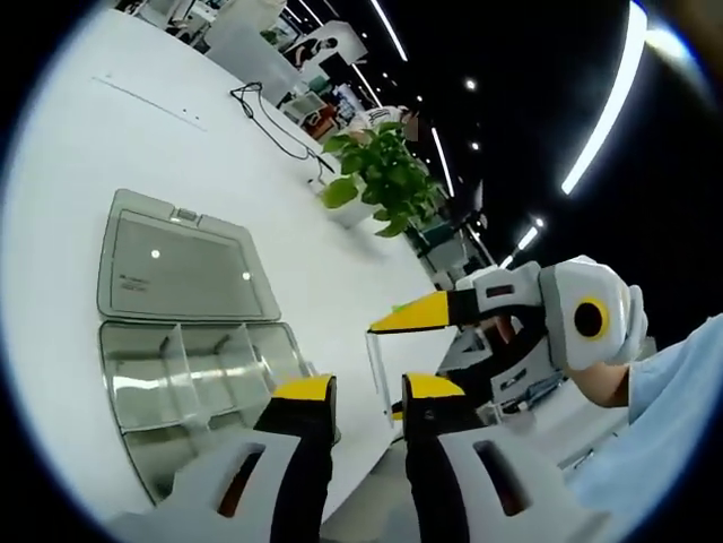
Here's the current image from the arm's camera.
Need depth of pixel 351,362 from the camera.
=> about 327 millimeters
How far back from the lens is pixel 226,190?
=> about 289 millimeters
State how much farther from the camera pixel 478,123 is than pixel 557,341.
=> about 3079 millimeters
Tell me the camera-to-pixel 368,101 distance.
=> about 4369 millimeters
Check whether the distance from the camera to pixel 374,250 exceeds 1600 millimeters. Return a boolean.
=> false
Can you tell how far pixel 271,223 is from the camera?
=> about 353 millimeters
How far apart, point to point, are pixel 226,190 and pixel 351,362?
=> about 310 millimeters
